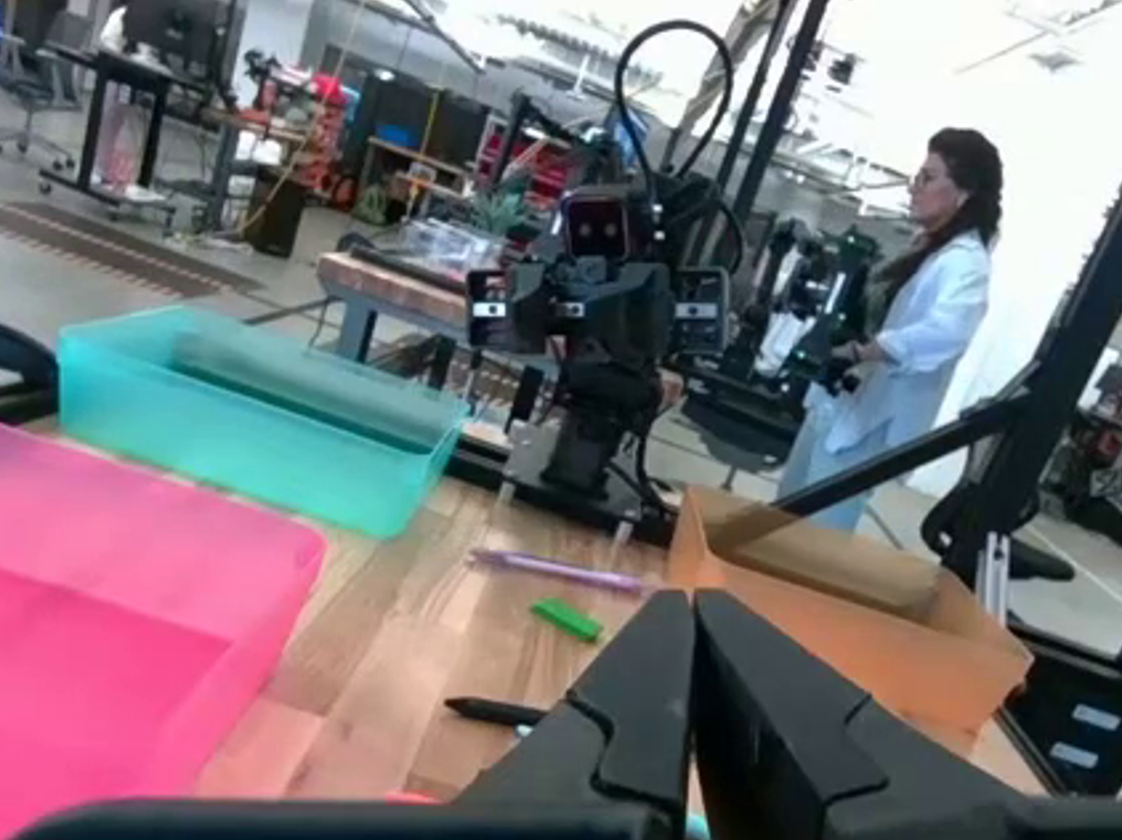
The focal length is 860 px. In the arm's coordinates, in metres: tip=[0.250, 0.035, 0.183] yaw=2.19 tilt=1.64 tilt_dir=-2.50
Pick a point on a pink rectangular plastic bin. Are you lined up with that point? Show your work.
Pink rectangular plastic bin: pixel (38, 599)
Spot straight below the gripper: below the image
Error right in the image ≈ -0.233 m
Error up in the image ≈ 0.272 m
Image right, in the arm's axes = (cos(yaw), sin(yaw)) = (cos(2.19), sin(2.19)) = (-0.580, 0.814)
Image up, in the arm's axes = (-sin(yaw), cos(yaw)) = (-0.814, -0.580)
Move = error right × image right + error up × image up = -0.233 × (-0.580, 0.814) + 0.272 × (-0.814, -0.580) = (-0.086, -0.347) m
New position = tip + move = (0.250, 0.035) + (-0.086, -0.347) = (0.164, -0.312) m
Distance to move = √((-0.086)² + (-0.347)²) = 0.357 m
Lined up (within 0.02 m)? 0.357 ≥ 0.02, so no
